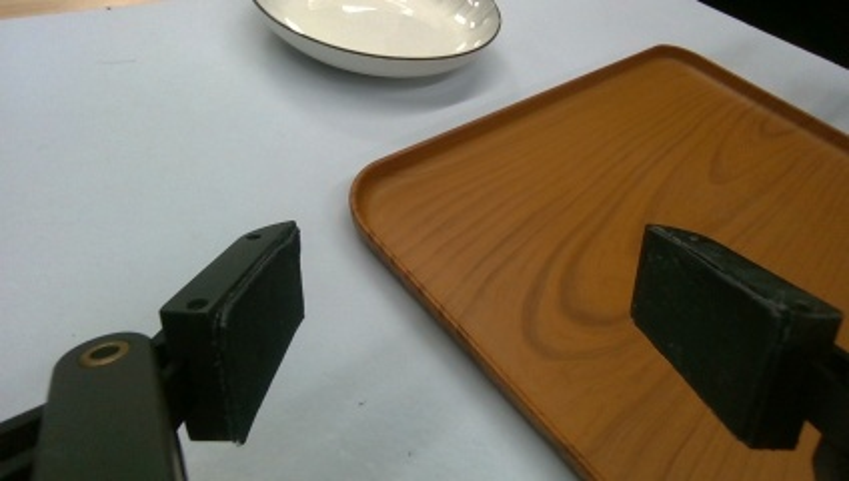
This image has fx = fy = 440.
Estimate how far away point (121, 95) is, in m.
0.242
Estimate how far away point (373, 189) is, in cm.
22.1
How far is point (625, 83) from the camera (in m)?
0.357
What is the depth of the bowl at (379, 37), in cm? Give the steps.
Actual span ≈ 14.2 cm
Opposite edges: (283, 39), (493, 39)
Span in the image = 493 - 283 = 210 px
Distance from the camera = focal length · actual span / span in the image = 440 · 14.2 / 210 = 29.8 cm
